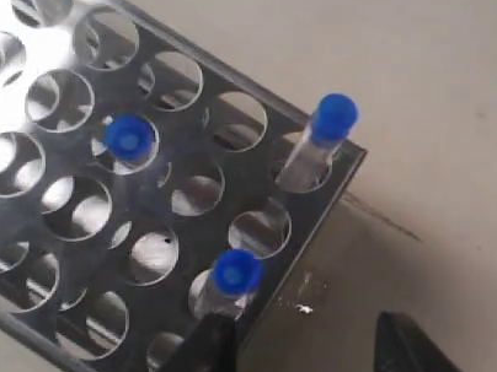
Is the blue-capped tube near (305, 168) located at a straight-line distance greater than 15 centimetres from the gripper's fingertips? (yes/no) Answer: No.
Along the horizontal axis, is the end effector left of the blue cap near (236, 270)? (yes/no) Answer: No.
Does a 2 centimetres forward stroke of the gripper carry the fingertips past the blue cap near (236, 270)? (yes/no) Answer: No.
